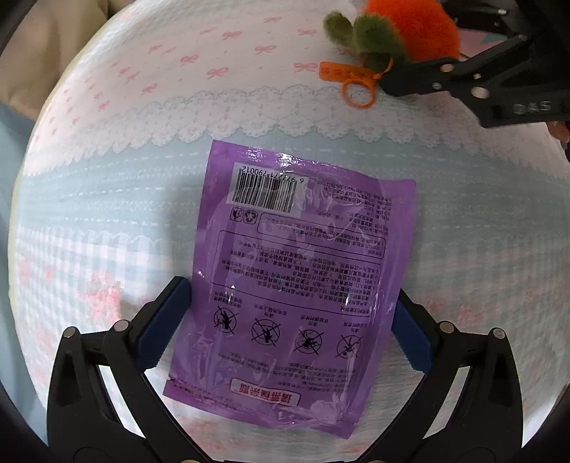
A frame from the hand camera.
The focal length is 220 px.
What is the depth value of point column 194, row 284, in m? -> Close to 0.103 meters.
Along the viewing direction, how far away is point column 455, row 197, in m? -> About 0.099 meters.
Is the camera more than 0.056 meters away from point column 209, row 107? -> yes
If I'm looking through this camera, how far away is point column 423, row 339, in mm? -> Around 62 millimeters.
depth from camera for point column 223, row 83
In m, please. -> The camera is 0.126 meters from point column 223, row 83.
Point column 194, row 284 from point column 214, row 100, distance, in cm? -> roughly 11.4 centimeters
